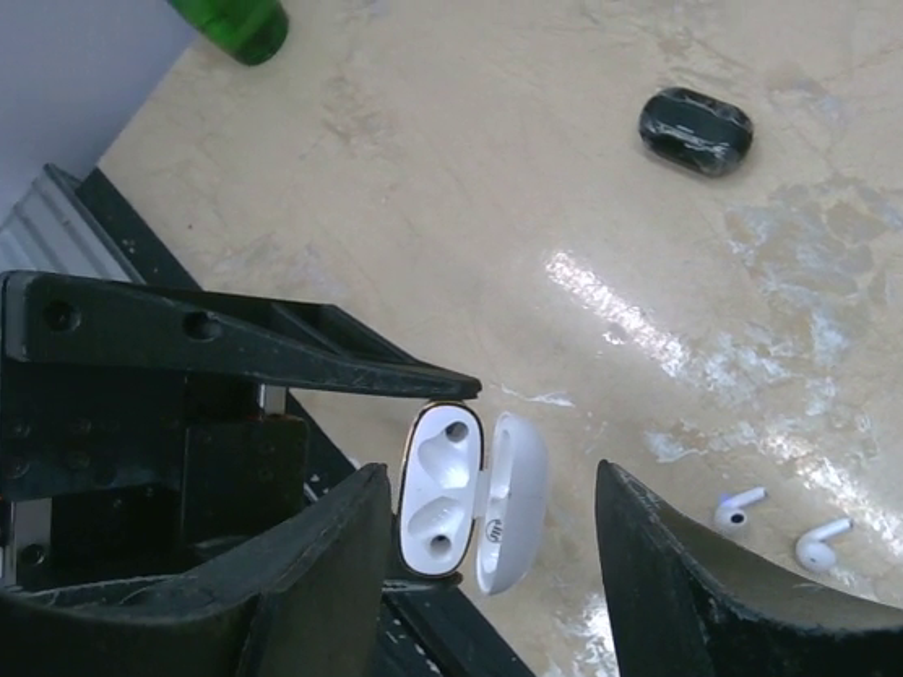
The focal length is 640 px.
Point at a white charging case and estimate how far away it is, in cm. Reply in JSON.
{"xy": [449, 491], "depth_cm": 18.7}
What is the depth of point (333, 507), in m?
0.110
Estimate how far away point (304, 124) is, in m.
0.494
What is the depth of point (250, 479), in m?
0.223
